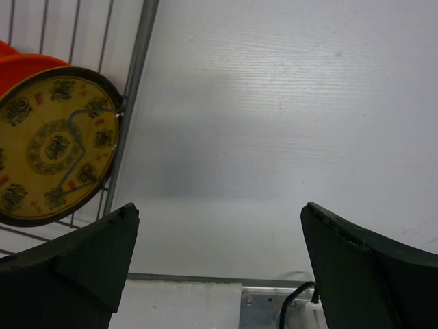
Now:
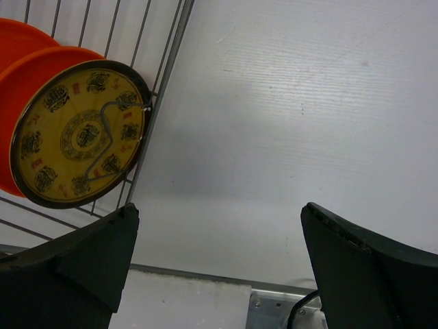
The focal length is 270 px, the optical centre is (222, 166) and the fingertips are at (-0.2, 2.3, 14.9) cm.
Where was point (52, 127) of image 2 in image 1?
[16, 142]
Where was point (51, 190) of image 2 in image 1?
[22, 207]
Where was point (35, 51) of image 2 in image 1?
out of view
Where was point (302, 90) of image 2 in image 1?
[278, 84]
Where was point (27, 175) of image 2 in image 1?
out of view
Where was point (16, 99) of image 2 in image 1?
out of view
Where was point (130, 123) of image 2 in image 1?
[103, 129]
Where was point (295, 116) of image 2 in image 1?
[273, 111]
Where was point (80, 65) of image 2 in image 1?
[41, 73]
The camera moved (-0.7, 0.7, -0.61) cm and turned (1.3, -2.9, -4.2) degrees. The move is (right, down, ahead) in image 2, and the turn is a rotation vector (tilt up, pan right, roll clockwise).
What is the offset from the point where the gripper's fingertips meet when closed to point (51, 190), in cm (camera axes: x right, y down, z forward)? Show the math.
In image 1: (22, 207)
Lens distortion: small
With the camera's turn undone = (22, 207) rotated by (-1.3, 2.9, 4.2) degrees = (39, 198)
Parallax in x = 39 - 51 = -12 px
Pixels from centre = 39 - 222 = -183 px
Depth = (focal length * move right - pixels from centre * move ahead) / parallax = (270 * (-0.7) - (-183) * (-0.61)) / (-12) = (-189 - 111.63) / (-12) = -300.63 / (-12) = 25.1 cm
Right of the camera ≈ -16.1 cm
Down from the camera ≈ 2.2 cm
Offset = (right, down, depth) - fingertips = (-16.1, 2.2, 25.1) - (-0.2, 2.3, 14.9) = (-15.9, -0.1, 10.2) cm
Between the fingers? no
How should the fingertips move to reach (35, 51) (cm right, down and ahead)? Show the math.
In image 1: out of view, so can't triangulate
Depth ≈ 22.5 cm
Right of the camera ≈ -15.8 cm
Down from the camera ≈ -9.7 cm
Offset = (right, down, depth) - fingertips = (-15.8, -9.7, 22.5) - (-0.2, 2.3, 14.9) = (-15.6, -12.0, 7.6) cm
Between the fingers? no
